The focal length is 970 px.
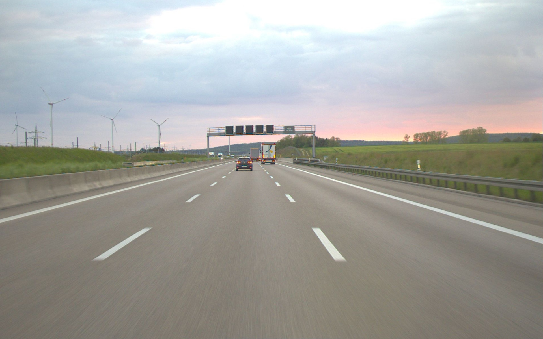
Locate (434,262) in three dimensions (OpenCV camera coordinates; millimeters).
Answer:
(2332, 1359, 13703)

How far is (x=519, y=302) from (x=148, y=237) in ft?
29.2

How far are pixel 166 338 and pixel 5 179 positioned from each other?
65.8 ft

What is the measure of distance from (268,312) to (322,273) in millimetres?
3098

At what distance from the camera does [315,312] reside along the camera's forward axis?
9.33 m

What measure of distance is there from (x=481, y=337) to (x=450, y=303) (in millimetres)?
1857

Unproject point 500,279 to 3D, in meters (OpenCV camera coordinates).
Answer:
(2.84, 1.39, 11.90)

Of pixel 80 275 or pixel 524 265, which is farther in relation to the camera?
pixel 524 265

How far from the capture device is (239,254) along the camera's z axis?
47.8 ft

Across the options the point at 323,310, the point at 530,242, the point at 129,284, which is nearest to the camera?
the point at 323,310

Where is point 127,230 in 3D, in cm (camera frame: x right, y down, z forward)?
(-280, 126, 1910)

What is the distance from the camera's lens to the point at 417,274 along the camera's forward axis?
1233 cm

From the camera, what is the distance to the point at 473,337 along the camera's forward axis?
26.4 feet

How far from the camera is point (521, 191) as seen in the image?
114ft

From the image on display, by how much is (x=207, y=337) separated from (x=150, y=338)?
0.47 m

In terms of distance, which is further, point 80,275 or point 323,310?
point 80,275

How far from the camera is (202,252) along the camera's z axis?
590 inches

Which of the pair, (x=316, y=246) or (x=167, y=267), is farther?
(x=316, y=246)

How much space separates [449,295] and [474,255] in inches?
165

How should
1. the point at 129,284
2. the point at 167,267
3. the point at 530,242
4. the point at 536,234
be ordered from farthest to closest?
the point at 536,234 → the point at 530,242 → the point at 167,267 → the point at 129,284

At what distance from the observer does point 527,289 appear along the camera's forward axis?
1099cm

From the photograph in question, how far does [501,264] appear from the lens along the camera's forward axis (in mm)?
13640

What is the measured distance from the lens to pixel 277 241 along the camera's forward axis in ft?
55.0
